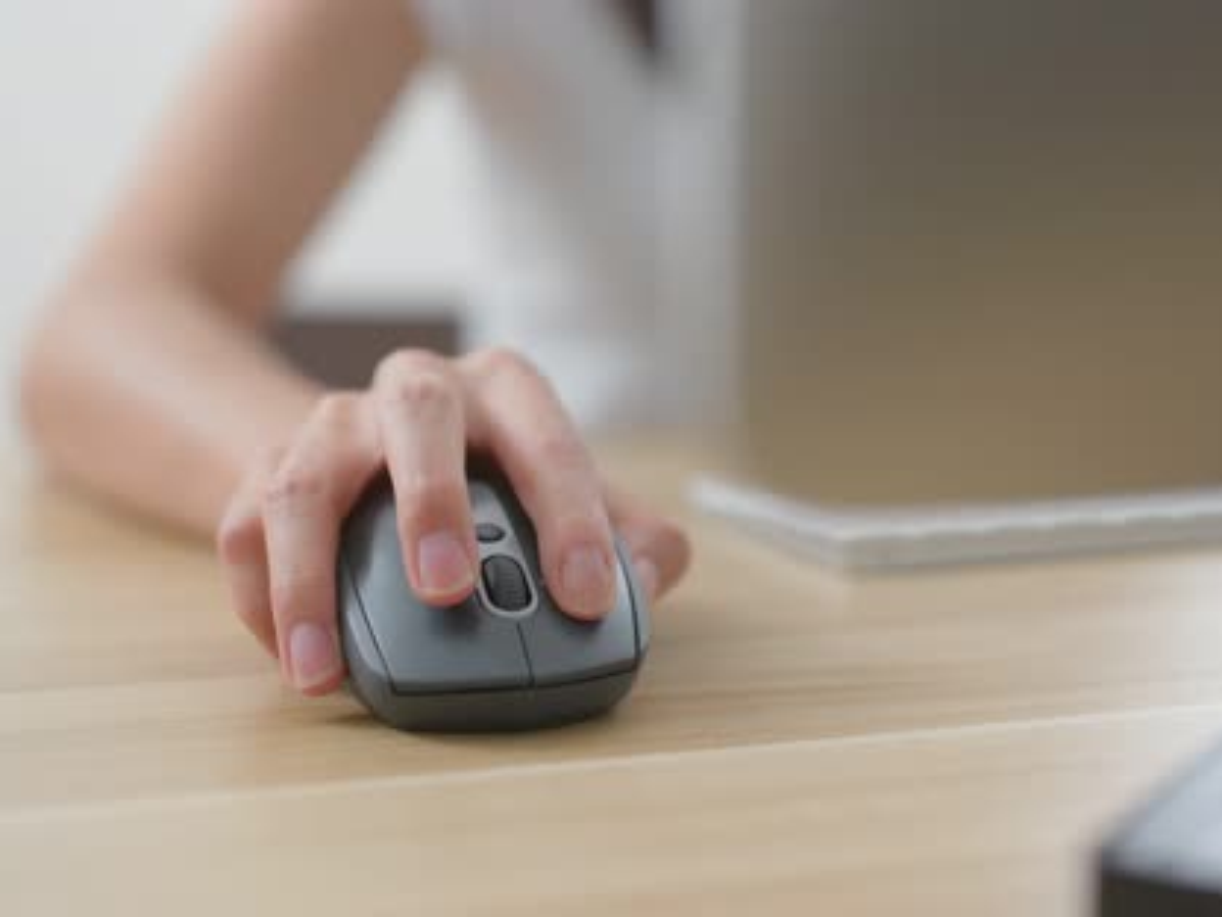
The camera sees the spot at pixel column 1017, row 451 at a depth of 768 millimeters.
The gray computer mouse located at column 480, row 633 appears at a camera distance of 578 millimeters.
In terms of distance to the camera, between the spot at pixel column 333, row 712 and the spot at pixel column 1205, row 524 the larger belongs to the spot at pixel column 1205, row 524.
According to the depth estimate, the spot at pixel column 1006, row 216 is 748 millimeters from the camera.
